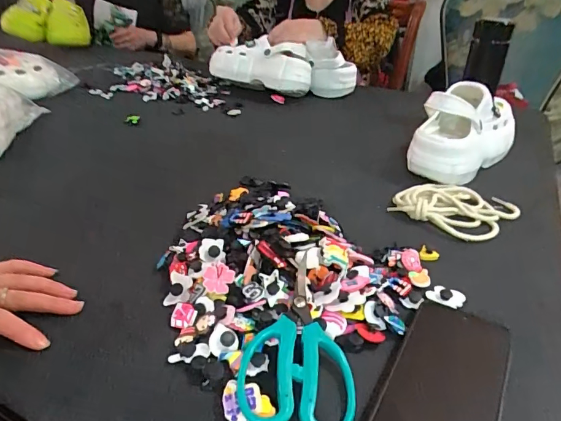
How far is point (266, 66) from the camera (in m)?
0.918
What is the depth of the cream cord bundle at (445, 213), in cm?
53.7
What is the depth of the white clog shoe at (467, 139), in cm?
63.5
